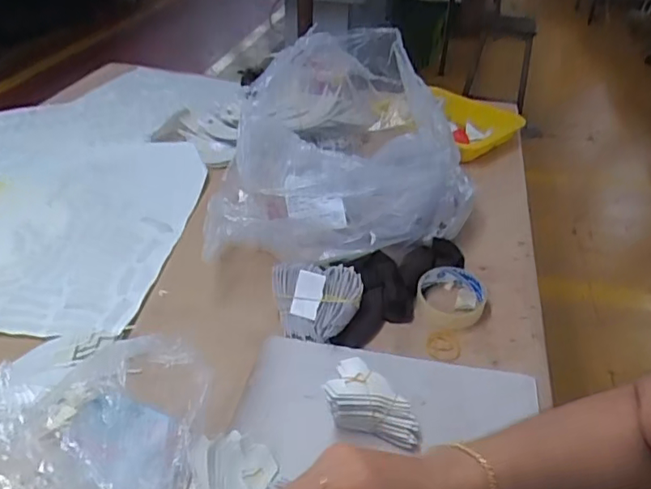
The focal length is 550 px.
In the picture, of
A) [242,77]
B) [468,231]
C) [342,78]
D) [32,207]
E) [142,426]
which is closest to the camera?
[142,426]

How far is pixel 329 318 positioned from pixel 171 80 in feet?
2.682

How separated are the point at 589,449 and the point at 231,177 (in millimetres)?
581

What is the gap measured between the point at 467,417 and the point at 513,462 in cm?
20.5

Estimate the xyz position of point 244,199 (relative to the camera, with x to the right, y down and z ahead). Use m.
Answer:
(-0.112, -0.062, 0.766)

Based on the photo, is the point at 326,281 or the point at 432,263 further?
the point at 432,263

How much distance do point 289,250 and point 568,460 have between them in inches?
16.51

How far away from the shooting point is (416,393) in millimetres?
574

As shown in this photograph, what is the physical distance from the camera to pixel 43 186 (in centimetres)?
88.5

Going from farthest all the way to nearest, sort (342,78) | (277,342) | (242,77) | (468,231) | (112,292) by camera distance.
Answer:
1. (242,77)
2. (342,78)
3. (468,231)
4. (112,292)
5. (277,342)

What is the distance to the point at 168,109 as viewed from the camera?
1.136 m

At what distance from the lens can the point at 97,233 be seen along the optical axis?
787mm

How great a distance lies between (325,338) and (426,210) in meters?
0.228

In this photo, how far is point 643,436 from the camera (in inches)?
15.52

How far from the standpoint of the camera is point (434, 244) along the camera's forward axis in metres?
0.750

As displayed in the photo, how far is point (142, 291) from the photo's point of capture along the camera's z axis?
2.249ft

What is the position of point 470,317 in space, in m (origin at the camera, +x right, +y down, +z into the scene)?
(0.174, 0.088, 0.664)

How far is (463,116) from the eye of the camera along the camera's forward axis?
1115mm

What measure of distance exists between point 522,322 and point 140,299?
0.464 metres

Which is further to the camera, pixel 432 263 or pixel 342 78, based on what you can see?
pixel 342 78

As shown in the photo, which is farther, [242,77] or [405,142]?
[242,77]

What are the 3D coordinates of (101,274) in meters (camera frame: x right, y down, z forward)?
(-0.296, 0.040, 0.731)

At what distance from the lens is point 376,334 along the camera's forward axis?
0.649 meters
